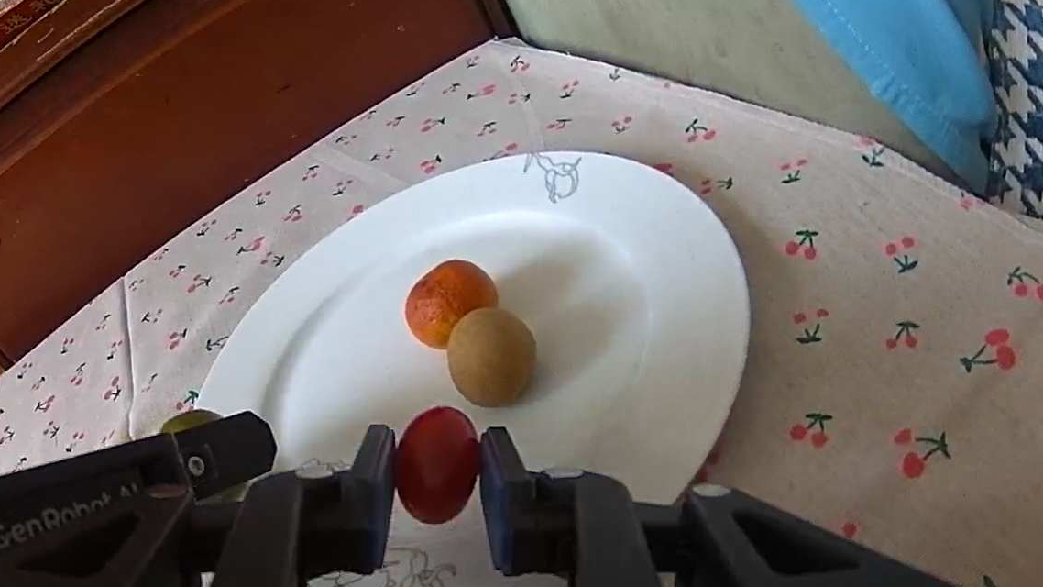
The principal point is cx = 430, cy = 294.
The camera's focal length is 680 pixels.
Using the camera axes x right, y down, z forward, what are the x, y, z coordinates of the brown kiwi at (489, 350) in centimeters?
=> (1.7, 2.0, 19.5)
